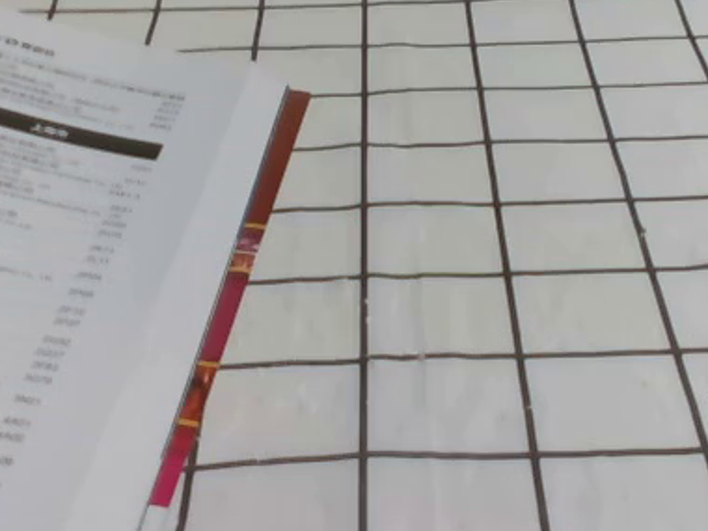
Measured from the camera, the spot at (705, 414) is 32 cm away.
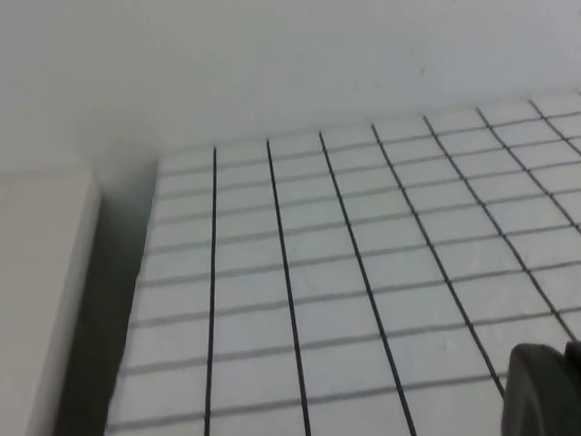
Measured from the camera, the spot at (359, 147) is 60 cm away.
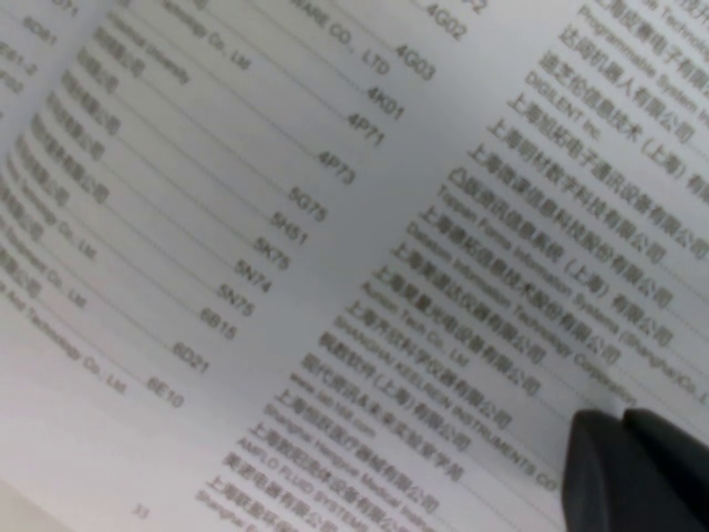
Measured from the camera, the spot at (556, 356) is 12 cm away.
